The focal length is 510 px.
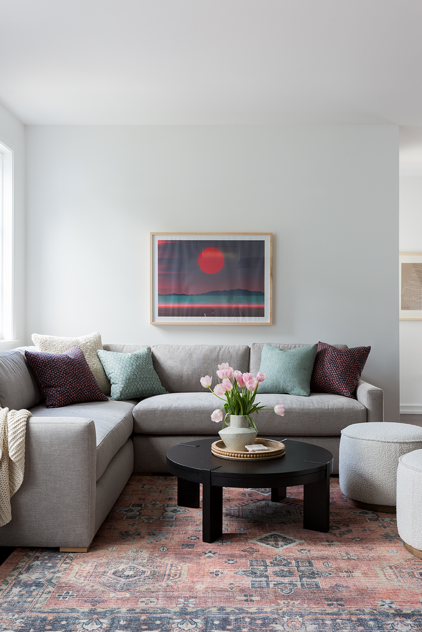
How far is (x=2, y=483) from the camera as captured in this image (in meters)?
2.24

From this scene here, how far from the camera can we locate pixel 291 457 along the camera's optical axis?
8.60ft

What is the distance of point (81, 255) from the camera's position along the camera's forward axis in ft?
15.3

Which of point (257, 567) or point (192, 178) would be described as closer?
point (257, 567)

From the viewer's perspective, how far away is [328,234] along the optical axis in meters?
4.60

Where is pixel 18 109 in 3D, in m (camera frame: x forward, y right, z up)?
(4.30, -1.62, 1.75)

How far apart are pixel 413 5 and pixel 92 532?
3.18 metres

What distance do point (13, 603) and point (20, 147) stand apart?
386cm

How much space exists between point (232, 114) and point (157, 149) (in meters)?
0.76

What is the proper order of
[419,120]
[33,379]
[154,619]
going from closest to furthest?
[154,619]
[33,379]
[419,120]

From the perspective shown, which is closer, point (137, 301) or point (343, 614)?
point (343, 614)

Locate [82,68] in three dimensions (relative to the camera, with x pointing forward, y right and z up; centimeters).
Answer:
(354, -89, 172)

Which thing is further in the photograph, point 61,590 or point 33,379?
point 33,379

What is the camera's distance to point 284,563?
7.27 feet

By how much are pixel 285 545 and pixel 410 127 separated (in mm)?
3835

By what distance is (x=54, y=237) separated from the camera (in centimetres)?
466

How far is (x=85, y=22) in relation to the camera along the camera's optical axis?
295 centimetres

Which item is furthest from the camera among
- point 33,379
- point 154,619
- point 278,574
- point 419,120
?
point 419,120

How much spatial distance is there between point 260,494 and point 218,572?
1045mm

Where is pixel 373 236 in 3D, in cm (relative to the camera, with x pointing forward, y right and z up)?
(459, 147, 72)

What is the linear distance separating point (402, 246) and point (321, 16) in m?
3.66

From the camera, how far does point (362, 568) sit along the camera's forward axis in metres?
2.18

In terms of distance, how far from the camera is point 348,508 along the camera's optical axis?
2.91 metres
